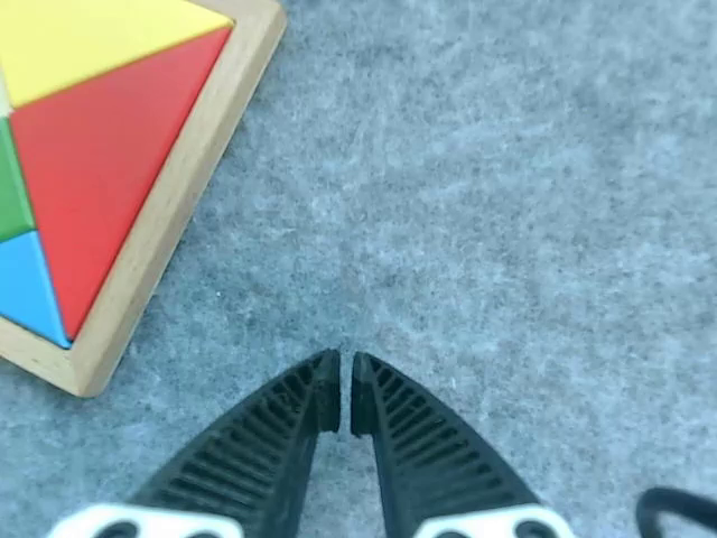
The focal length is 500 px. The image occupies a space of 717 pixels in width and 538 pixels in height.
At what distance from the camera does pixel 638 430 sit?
13.1cm

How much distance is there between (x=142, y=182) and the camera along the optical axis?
13.8 centimetres

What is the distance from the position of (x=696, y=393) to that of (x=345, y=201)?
4.17 inches

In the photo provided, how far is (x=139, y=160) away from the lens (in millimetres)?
139

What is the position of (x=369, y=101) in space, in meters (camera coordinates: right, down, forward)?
(-0.001, -0.049, 0.147)

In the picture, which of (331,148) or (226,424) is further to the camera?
(331,148)

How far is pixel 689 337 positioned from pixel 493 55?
9.4 centimetres

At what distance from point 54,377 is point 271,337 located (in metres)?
0.06

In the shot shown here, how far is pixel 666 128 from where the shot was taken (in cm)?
14.0

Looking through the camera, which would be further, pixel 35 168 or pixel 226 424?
pixel 35 168

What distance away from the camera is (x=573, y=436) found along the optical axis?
0.13 metres

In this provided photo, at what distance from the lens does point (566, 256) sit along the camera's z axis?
0.14 m

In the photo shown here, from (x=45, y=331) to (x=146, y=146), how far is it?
5.6 centimetres

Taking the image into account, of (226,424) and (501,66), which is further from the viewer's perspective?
(501,66)

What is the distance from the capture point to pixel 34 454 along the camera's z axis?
139mm

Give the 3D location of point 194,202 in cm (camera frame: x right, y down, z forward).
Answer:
(-5.0, -1.9, 14.2)

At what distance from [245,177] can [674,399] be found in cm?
13.1

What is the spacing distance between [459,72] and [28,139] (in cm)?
12.3

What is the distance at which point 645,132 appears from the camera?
0.14 metres

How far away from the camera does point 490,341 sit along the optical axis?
0.14 meters

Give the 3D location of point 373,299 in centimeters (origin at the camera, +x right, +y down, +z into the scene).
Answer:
(0.0, 0.8, 13.9)
